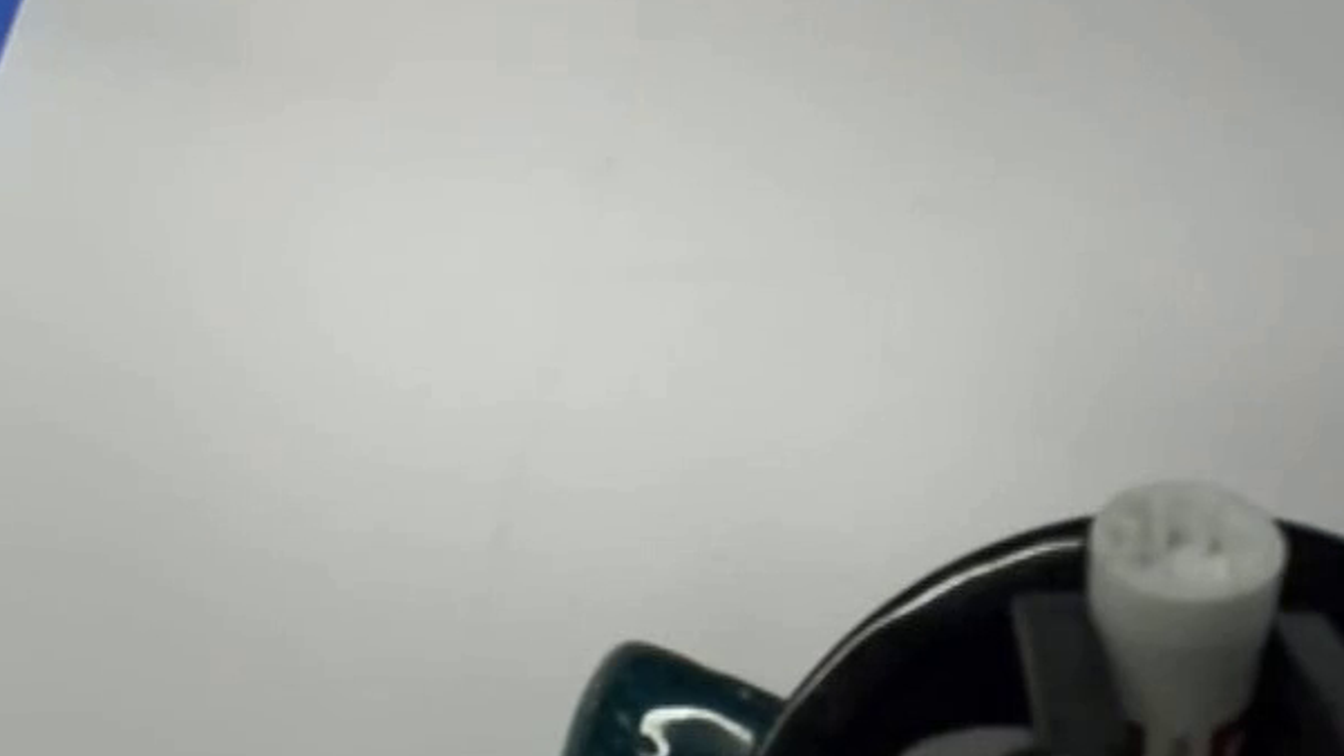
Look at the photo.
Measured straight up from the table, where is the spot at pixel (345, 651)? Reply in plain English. Relative to the table, the height of the spot at pixel (345, 651) is 0.0 centimeters.
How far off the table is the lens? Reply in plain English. The lens's height over the table is 26.5 centimeters.
